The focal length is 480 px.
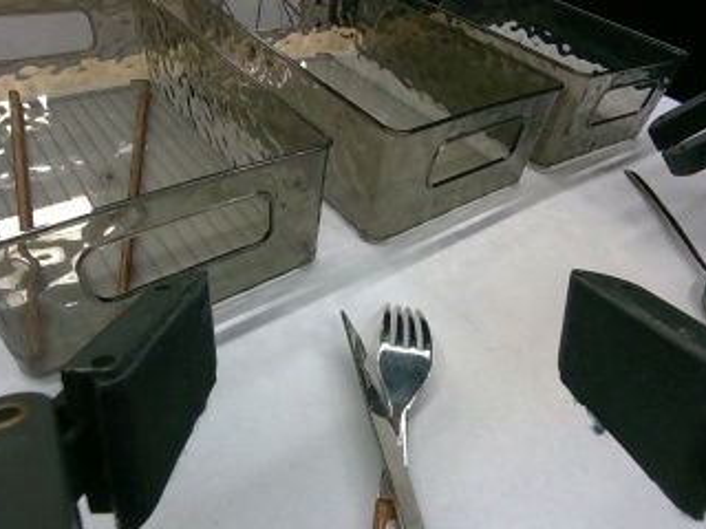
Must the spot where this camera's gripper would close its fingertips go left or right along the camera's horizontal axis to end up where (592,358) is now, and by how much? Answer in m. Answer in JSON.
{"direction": "right", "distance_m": 0.035}

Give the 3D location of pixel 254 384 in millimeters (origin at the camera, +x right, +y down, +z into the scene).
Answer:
(-44, 54, 214)

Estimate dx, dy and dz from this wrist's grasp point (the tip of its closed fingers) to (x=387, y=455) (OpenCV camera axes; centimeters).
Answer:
(0.4, 6.8, 7.4)

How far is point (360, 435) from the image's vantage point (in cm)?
20.3

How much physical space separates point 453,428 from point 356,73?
0.37 meters

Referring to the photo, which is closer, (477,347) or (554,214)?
(477,347)

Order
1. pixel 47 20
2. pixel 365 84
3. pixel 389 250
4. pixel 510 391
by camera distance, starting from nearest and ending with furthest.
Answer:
1. pixel 510 391
2. pixel 389 250
3. pixel 47 20
4. pixel 365 84

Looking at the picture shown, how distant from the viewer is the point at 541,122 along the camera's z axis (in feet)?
1.06

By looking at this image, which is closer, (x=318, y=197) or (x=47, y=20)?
(x=318, y=197)

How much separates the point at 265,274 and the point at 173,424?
17.6 centimetres

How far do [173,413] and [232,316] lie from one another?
0.545 feet

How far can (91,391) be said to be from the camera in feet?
0.20

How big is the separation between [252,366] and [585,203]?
10.75 inches

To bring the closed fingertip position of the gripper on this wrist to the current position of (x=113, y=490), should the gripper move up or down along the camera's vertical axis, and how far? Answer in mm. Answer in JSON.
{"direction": "down", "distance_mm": 24}

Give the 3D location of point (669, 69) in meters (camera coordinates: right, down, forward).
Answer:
(0.259, -0.160, 0.389)

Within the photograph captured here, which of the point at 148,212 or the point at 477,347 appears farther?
the point at 477,347

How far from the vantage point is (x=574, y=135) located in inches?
14.59

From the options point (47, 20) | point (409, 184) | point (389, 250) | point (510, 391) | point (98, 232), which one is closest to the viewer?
point (98, 232)

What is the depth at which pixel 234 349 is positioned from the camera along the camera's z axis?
22.6 cm

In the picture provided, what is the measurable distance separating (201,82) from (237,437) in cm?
23.4

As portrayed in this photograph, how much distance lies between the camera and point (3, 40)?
1.084 feet

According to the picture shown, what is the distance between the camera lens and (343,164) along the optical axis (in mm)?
280

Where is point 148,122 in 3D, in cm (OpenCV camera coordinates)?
(-15.2, -10.6, 35.5)

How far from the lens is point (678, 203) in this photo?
0.37m

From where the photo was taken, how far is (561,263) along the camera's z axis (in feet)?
0.99

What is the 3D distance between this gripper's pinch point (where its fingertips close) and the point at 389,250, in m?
0.18

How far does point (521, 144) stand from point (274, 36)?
0.26 m
